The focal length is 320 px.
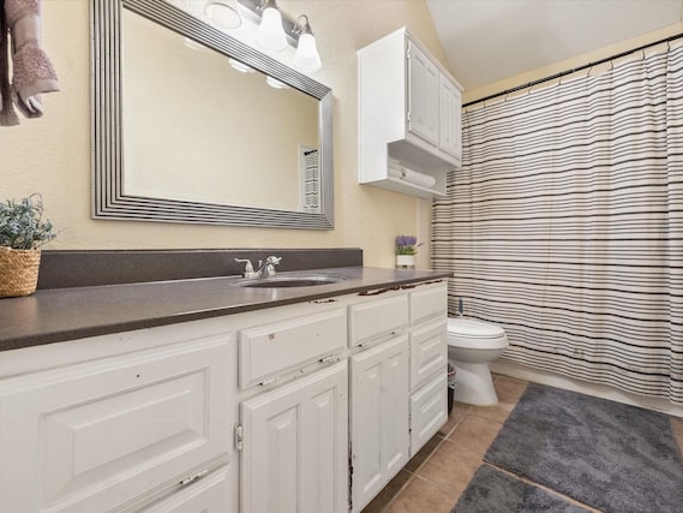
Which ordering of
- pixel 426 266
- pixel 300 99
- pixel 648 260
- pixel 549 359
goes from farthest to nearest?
pixel 426 266, pixel 549 359, pixel 648 260, pixel 300 99

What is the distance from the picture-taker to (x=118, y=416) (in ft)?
1.74

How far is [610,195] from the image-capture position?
2084mm

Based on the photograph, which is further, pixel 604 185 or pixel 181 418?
pixel 604 185

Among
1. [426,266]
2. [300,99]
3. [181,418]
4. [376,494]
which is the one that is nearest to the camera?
[181,418]

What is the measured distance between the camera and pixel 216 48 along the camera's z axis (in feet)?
4.16

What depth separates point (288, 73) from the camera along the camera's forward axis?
1.56 metres

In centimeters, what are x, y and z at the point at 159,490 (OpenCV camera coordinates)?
(-35, 44, 59)

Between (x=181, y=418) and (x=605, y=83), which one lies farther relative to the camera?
(x=605, y=83)

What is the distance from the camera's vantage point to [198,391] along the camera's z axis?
646mm

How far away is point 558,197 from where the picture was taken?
2265mm

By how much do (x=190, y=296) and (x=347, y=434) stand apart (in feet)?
2.13

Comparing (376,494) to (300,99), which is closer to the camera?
(376,494)

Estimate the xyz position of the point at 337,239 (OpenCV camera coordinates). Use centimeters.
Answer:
(-3, -10, 184)

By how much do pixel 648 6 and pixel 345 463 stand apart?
10.0 feet

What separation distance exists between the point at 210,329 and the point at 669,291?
2.40m

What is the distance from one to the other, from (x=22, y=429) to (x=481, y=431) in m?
1.90

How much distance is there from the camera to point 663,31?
2.16 meters

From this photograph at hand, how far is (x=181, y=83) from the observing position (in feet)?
3.89

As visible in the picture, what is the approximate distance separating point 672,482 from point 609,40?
256 centimetres

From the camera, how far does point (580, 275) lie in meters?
2.18

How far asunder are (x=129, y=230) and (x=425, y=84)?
1.77 metres

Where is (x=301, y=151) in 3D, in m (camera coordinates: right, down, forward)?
(-0.21, -0.53, 1.64)
